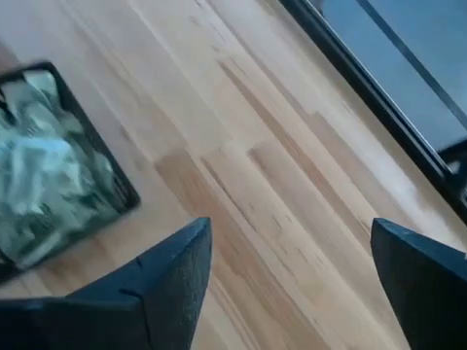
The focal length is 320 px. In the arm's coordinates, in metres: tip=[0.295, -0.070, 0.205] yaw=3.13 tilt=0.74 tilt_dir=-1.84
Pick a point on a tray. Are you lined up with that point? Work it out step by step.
Tray: pixel (110, 157)
Spot straight below the gripper: (225, 269)
Offset right in the picture ≈ -0.106 m
Offset up in the picture ≈ 0.085 m
Picture right, in the arm's axes = (cos(yaw), sin(yaw)) = (cos(3.13), sin(3.13)) = (-1.000, 0.012)
Picture up, in the arm's axes = (-sin(yaw), cos(yaw)) = (-0.012, -1.000)
Move = offset right × picture right + offset up × picture up = -0.106 × (-1.000, 0.012) + 0.085 × (-0.012, -1.000) = (0.105, -0.086) m
Target = tip + move = (0.295, -0.070) + (0.105, -0.086) = (0.400, -0.156) m
Length of the move = √(0.105² + (-0.086)²) = 0.136 m
Lined up (within 0.02 m)? 0.136 ≥ 0.02, so no
